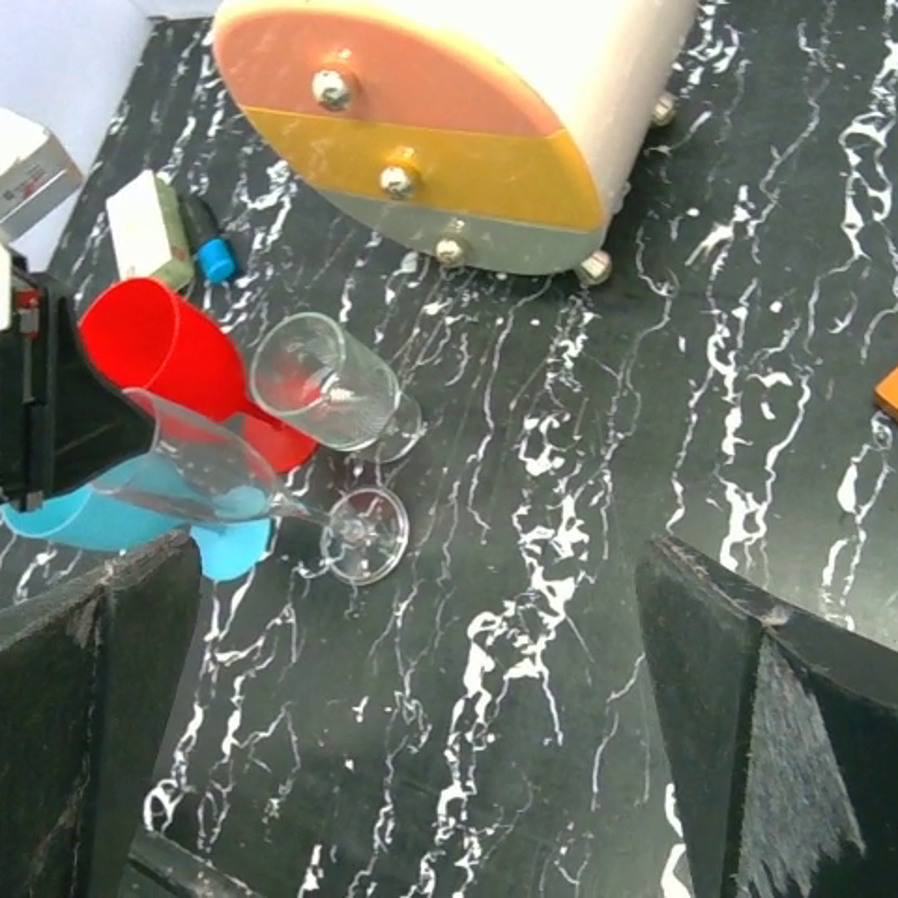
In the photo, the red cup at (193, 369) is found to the left of the gripper.
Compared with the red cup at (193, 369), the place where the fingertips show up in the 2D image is lower.
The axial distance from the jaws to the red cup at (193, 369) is 0.267 meters.
